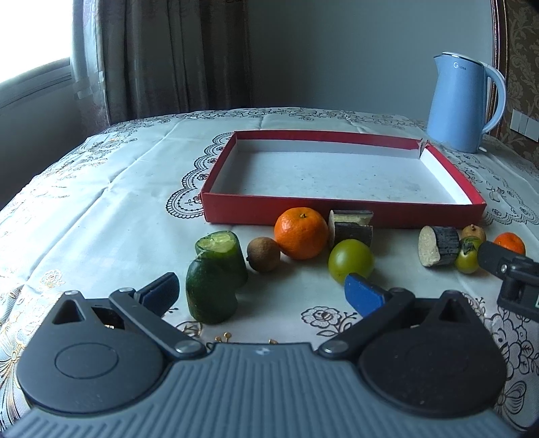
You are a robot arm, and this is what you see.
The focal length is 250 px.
<question>If someone pokes the right side of the brown kiwi-like fruit at x=262, y=250 from the camera's perspective, does it slide closer or farther with respect to the green tomato at x=350, y=256? Format: JSON</question>
<answer>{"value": "farther"}</answer>
<question>To slide the green tomato at x=350, y=256 toward the brown kiwi-like fruit at x=262, y=250, which way do I push it, right or left, from the camera's view? Format: JSON</question>
<answer>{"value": "left"}</answer>
